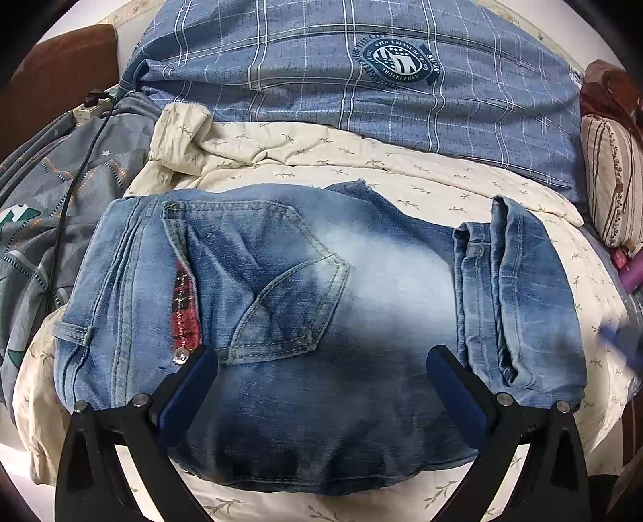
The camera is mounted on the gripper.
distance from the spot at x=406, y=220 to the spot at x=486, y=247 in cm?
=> about 7.4 cm
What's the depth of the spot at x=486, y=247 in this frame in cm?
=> about 16.8 cm
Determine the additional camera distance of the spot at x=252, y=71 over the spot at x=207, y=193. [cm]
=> about 10.1 cm
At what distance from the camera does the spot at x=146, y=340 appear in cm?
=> about 11.3 cm
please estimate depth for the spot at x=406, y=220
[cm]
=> about 20.0 cm
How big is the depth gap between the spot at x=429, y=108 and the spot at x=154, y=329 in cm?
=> about 20.6 cm
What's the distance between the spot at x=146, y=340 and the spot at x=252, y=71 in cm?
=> about 38.6 cm
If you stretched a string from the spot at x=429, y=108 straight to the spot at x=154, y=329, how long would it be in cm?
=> about 47.6 cm
